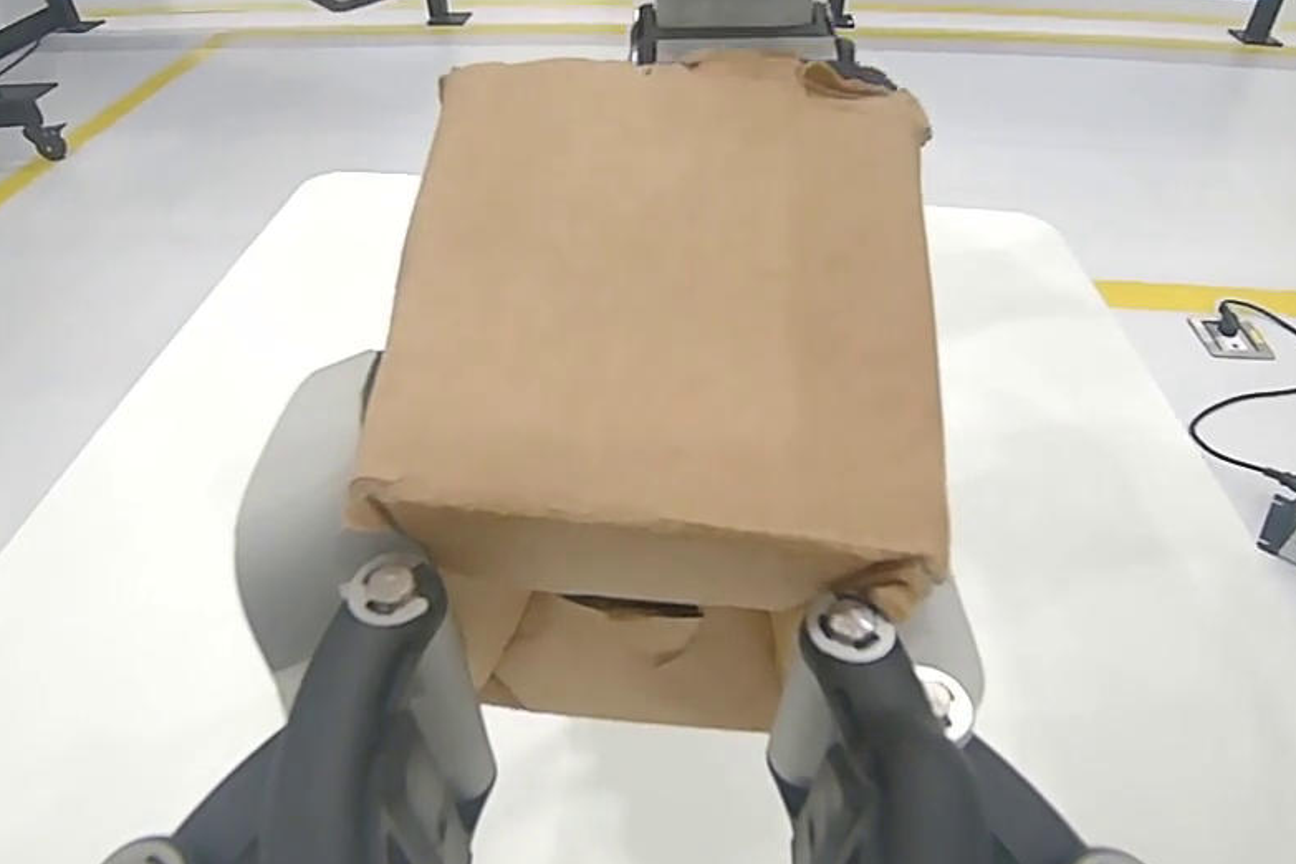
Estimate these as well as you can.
### Exceeds 30 mm in width: the carton?
yes

### Could you tell me how long the carton is in the real world (millimeters)?
105 mm

### Report the depth value at the carton. Report lengths in millimeters.
95 mm

